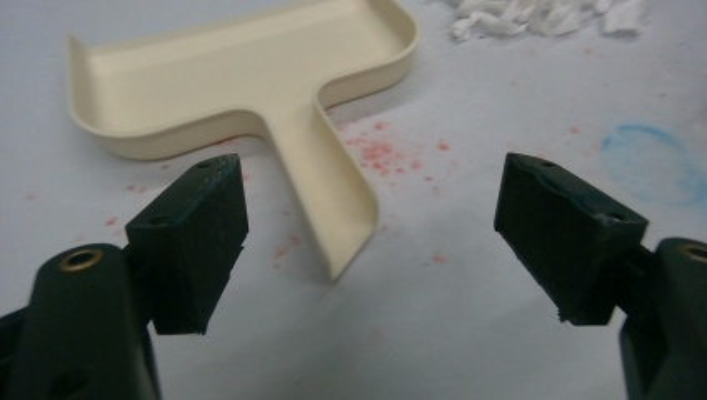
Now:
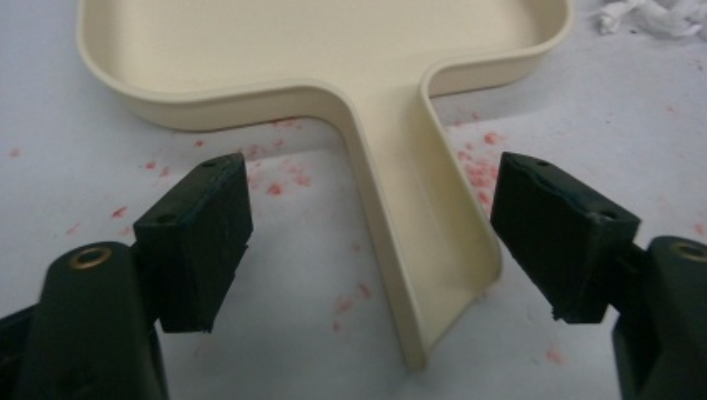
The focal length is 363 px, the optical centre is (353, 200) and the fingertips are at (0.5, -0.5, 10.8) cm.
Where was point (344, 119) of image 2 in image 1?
[265, 131]
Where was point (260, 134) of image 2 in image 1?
[210, 152]
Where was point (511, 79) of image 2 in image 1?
[389, 82]
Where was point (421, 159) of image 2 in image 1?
[327, 148]
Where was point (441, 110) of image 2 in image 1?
[340, 113]
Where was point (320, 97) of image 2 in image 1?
[247, 117]
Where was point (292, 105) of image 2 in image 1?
[228, 127]
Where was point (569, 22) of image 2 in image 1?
[418, 33]
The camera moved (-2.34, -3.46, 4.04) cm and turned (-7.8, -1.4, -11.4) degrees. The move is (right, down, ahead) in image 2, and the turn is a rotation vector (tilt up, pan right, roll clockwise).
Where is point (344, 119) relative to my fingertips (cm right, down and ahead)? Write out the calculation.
Match in image 1: (265, 131)
Lens distortion: small
Without the rotation = (265, 131) rotated by (7.8, 1.4, 11.4) degrees = (292, 63)
Disparity in y = 63 - 119 = -56 px
Pixels from centre = 63 - 200 = -137 px
Depth = (focal length * move down - pixels from centre * move ahead) / disparity = (363 * (-3.46) - (-137) * 4.04) / (-56) = (-1255.98 - (-553.48)) / (-56) = -702.5 / (-56) = 12.5 cm
Right of the camera = (x - centre x) * depth / focal length = (344 - 353) * 12.5 / 363 = -0.3 cm
Down from the camera = (y - centre y) * depth / focal length = (119 - 200) * 12.5 / 363 = -2.8 cm
Offset = (right, down, depth) - fingertips = (-0.3, -2.8, 12.5) - (0.5, -0.5, 10.8) = (-0.8, -2.3, 1.7) cm
Would closing now pinch that exact spot? no
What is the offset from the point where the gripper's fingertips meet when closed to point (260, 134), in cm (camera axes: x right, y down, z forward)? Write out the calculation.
Match in image 1: (210, 152)
Lens distortion: small
Without the rotation = (210, 152) rotated by (7.8, 1.4, 11.4) degrees = (233, 74)
Disparity in y = 74 - 134 = -60 px
Pixels from centre = 74 - 200 = -126 px
Depth = (focal length * move down - pixels from centre * move ahead) / disparity = (363 * (-3.46) - (-126) * 4.04) / (-60) = (-1255.98 - (-509.04)) / (-60) = -746.94 / (-60) = 12.4 cm
Right of the camera = (x - centre x) * depth / focal length = (260 - 353) * 12.4 / 363 = -3.2 cm
Down from the camera = (y - centre y) * depth / focal length = (134 - 200) * 12.4 / 363 = -2.3 cm
Offset = (right, down, depth) - fingertips = (-3.2, -2.3, 12.4) - (0.5, -0.5, 10.8) = (-3.7, -1.8, 1.6) cm
Would closing now pinch that exact spot? no
